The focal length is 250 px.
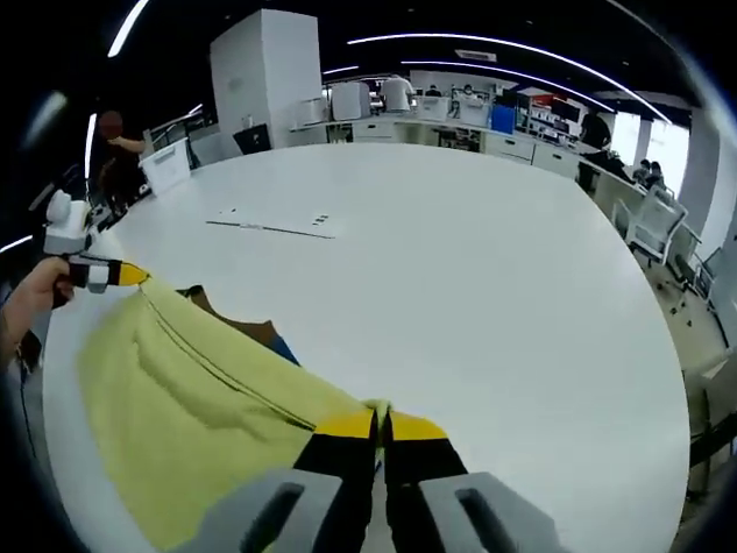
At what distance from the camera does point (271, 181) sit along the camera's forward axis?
499 mm

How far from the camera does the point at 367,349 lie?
15.9cm

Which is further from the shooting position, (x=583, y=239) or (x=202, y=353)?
(x=583, y=239)

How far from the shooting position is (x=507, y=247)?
24.3 centimetres

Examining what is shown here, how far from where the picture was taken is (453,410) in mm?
120

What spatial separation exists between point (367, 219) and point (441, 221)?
93 mm

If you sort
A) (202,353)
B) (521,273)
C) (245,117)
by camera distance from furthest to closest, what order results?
(245,117), (521,273), (202,353)

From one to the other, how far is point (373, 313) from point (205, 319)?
0.14 meters

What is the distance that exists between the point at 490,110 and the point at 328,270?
214.9cm

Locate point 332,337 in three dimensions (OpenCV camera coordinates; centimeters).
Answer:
(-2.6, 4.3, 16.9)

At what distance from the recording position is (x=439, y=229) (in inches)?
10.80

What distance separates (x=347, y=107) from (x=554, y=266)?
2.26 m

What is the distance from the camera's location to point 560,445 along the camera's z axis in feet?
0.28

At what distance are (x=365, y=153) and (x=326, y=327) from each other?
0.59 m

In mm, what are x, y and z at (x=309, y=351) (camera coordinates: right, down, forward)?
(-41, 51, 161)

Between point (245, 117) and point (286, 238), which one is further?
point (245, 117)

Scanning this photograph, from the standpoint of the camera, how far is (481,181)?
1.379ft

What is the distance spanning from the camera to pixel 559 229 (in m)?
0.28

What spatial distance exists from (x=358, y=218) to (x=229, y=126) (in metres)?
3.02

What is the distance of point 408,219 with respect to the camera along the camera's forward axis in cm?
29.7

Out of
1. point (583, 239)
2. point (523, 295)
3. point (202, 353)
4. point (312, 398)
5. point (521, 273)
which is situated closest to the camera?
point (312, 398)

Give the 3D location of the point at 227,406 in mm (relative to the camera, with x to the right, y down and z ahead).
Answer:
(-87, 77, 116)
